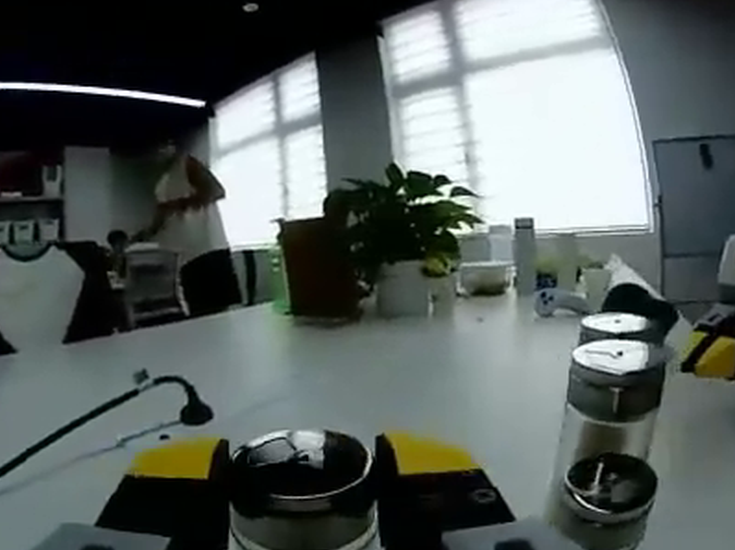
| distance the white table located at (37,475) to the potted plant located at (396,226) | 86.0 cm |
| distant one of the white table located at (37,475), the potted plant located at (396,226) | The potted plant |
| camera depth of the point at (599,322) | 23.1 cm |
